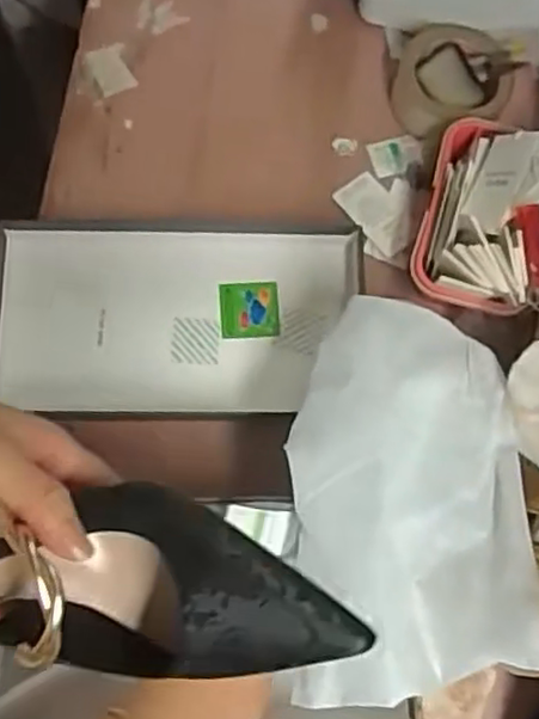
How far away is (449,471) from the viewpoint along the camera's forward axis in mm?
524

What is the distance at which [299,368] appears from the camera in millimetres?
653

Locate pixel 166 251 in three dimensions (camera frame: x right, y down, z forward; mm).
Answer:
(-87, -92, 659)

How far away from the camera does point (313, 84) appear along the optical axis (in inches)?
28.60

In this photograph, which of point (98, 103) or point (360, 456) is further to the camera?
point (98, 103)

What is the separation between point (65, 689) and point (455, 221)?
0.469m

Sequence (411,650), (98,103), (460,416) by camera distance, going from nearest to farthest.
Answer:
(411,650), (460,416), (98,103)

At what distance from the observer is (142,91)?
709mm

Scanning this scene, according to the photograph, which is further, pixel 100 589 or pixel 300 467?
pixel 300 467

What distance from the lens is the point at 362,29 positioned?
29.29 inches

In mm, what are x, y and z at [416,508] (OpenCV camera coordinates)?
(98, 99, 513)

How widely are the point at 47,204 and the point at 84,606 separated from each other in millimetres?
427

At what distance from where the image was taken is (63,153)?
694mm

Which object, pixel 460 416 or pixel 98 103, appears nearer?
pixel 460 416

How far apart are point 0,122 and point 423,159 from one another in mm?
1212

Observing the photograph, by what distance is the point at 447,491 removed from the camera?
522 millimetres

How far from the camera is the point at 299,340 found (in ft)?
2.155

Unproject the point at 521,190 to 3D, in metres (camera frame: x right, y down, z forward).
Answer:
(0.196, -0.131, 0.607)

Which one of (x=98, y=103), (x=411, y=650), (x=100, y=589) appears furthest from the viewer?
(x=98, y=103)

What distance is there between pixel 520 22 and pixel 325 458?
0.431 metres

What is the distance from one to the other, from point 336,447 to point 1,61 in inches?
55.18

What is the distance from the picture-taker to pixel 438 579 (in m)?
0.516

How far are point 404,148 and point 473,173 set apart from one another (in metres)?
0.087
